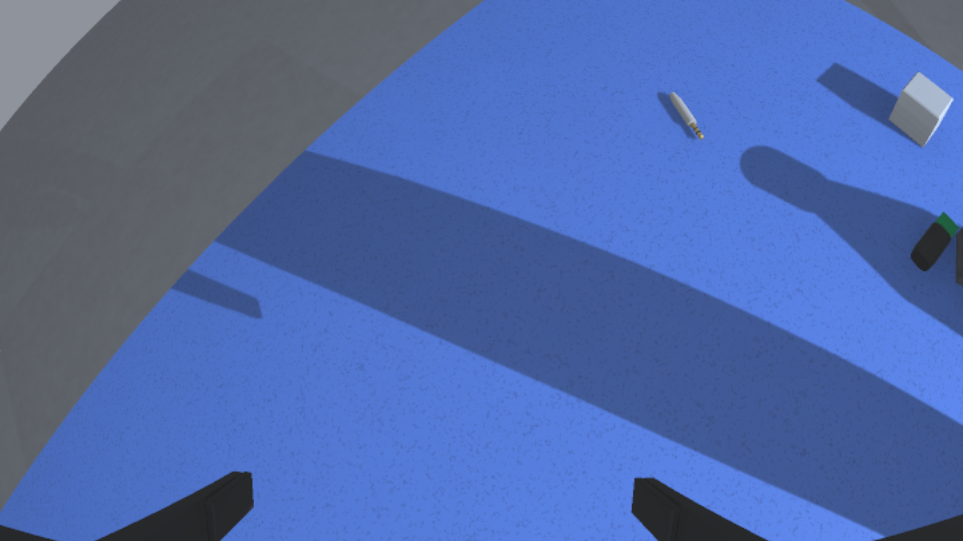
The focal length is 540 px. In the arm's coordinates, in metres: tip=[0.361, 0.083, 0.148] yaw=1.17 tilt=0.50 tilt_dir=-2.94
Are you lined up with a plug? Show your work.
Plug: at (685, 114)
Going straight down, the gripper lands at: (522, 515)
Gap right in the image ≈ 0.125 m
Gap up in the image ≈ 0.242 m
Image right, in the arm's axes = (cos(yaw), sin(yaw)) = (cos(1.17), sin(1.17)) = (0.390, 0.921)
Image up, in the arm's axes = (-sin(yaw), cos(yaw)) = (-0.921, 0.390)
Move = gap right × image right + gap up × image up = 0.125 × (0.390, 0.921) + 0.242 × (-0.921, 0.390) = (-0.174, 0.210) m
Goal = tip + move = (0.361, 0.083) + (-0.174, 0.210) = (0.187, 0.293) m
Distance to move = √((-0.174)² + 0.210²) = 0.273 m
Lined up (within 0.02 m)? 0.273 ≥ 0.02, so no
